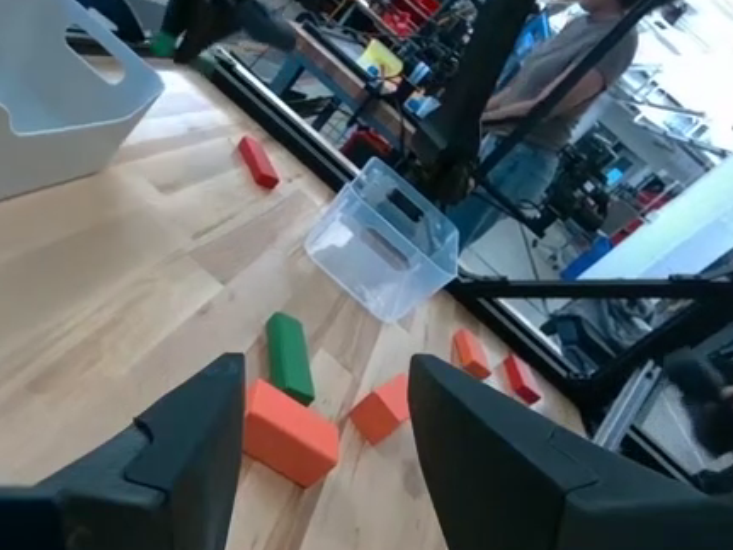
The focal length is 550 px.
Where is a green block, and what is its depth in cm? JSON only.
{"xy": [288, 349], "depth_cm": 38.8}
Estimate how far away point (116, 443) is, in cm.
6.9
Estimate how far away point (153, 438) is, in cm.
7.0
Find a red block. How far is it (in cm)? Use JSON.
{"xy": [254, 155], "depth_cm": 62.1}
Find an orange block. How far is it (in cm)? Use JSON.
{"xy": [291, 440], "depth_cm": 30.6}
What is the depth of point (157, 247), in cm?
40.2
